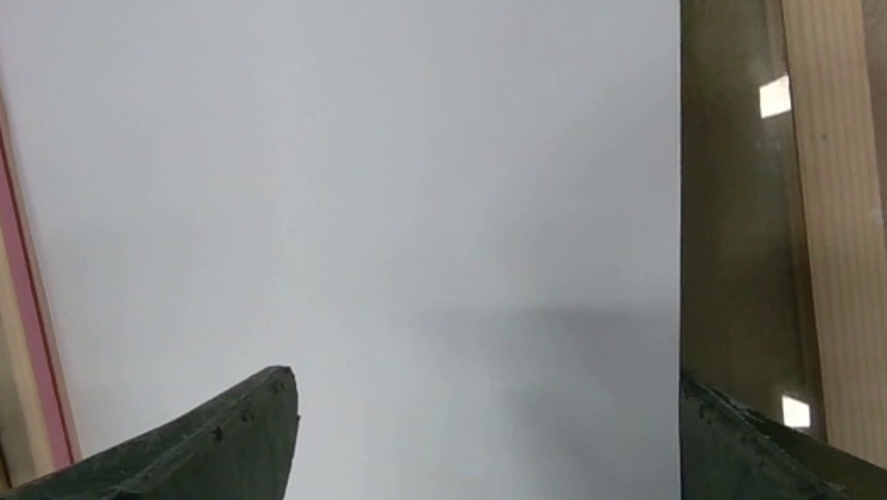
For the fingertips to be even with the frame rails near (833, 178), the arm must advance 5 cm.
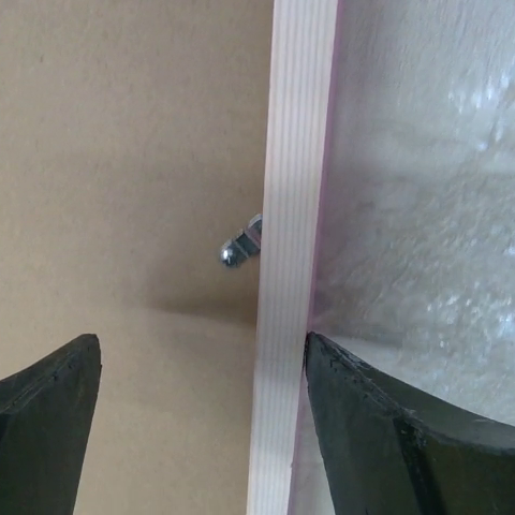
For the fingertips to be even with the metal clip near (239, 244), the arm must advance 3 cm.
